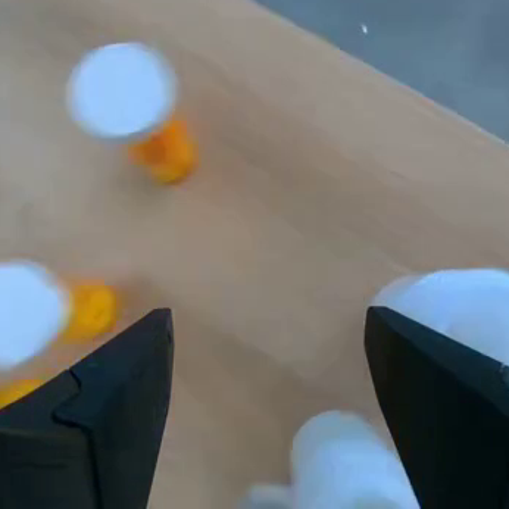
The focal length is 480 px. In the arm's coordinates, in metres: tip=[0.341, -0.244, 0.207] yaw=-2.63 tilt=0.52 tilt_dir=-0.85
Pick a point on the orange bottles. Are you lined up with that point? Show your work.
Orange bottles: at (125, 105)
Spot straight below the gripper: (281, 321)
Offset right in the image ≈ -0.038 m
Offset up in the image ≈ 0.057 m
Image right, in the arm's axes = (cos(yaw), sin(yaw)) = (cos(-2.63), sin(-2.63)) = (-0.872, -0.490)
Image up, in the arm's axes = (-sin(yaw), cos(yaw)) = (0.490, -0.872)
Move = offset right × image right + offset up × image up = -0.038 × (-0.872, -0.490) + 0.057 × (0.490, -0.872) = (0.061, -0.031) m
Goal = tip + move = (0.341, -0.244) + (0.061, -0.031) = (0.402, -0.275) m
Length of the move = √(0.061² + (-0.031)²) = 0.068 m
Lined up (within 0.02 m)? 0.068 ≥ 0.02, so no
